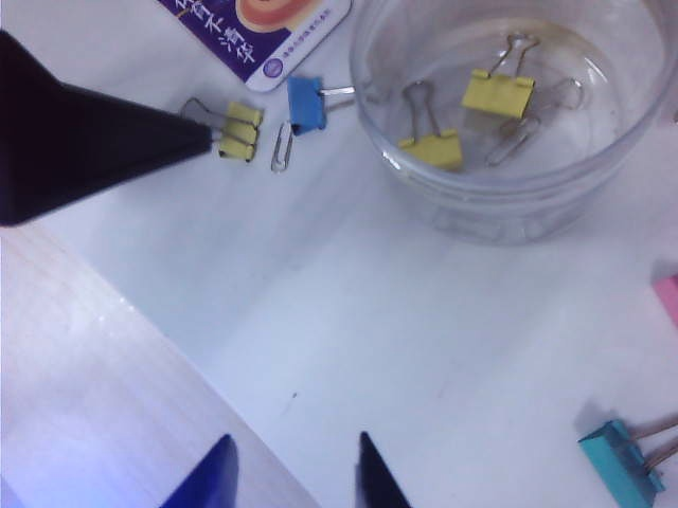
Robot, is the yellow clip at <498, 94> under 8 centimetres from your finger tips? Answer yes or no.
Answer: no
